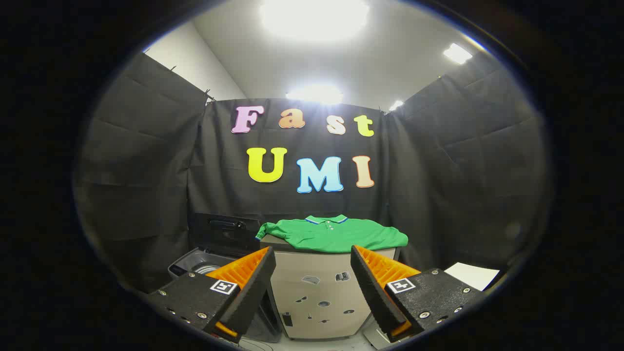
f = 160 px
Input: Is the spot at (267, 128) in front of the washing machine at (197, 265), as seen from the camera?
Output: No.
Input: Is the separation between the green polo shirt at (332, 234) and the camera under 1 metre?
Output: Yes.
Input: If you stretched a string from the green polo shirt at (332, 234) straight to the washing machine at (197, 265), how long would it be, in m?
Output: About 0.649 metres.
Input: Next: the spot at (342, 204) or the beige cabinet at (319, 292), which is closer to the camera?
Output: The beige cabinet at (319, 292).
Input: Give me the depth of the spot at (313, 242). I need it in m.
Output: About 0.376 metres.
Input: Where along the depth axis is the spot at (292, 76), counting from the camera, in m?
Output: About 2.260 metres.
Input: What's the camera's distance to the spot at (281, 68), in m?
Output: About 2.025 metres.
